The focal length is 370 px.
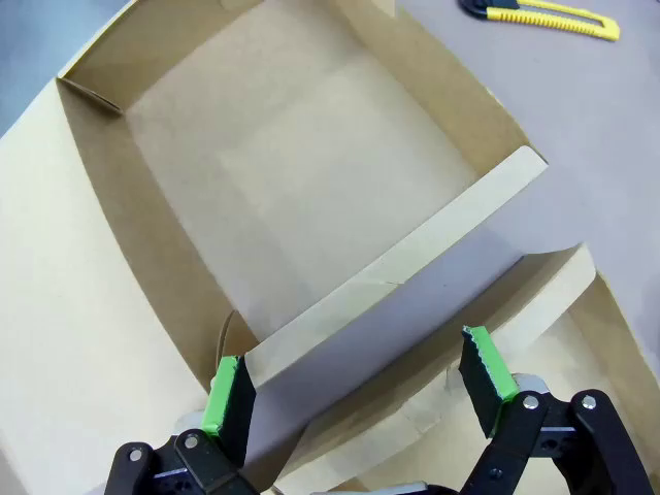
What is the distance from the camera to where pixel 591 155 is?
0.734ft

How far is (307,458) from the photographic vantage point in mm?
148

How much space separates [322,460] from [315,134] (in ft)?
0.66

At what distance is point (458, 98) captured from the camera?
190 mm

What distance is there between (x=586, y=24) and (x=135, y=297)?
0.38 m

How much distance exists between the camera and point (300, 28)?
0.25 m

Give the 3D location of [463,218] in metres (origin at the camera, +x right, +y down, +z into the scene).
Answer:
(0.055, -0.014, 0.146)

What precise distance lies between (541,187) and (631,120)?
11.8 cm

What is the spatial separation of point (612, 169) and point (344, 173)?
205mm

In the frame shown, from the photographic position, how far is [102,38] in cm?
19.1

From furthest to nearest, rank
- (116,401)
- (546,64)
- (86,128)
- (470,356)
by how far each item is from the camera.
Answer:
(546,64)
(86,128)
(116,401)
(470,356)

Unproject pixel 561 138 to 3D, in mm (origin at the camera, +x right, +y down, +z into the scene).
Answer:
(169, -83, 228)

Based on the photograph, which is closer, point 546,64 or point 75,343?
point 75,343

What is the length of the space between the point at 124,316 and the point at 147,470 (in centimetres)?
10.8

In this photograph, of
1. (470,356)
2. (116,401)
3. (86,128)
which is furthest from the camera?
(86,128)

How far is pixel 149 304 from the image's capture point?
16.3 centimetres

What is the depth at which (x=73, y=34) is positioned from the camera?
299 mm

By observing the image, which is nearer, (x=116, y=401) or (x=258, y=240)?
(x=116, y=401)

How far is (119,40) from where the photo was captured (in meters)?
0.20

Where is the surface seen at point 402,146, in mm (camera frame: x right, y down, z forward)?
(49, -71, 241)

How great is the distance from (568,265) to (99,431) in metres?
0.24

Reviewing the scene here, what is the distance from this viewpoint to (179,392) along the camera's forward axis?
159 mm

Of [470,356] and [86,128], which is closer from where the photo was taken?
[470,356]
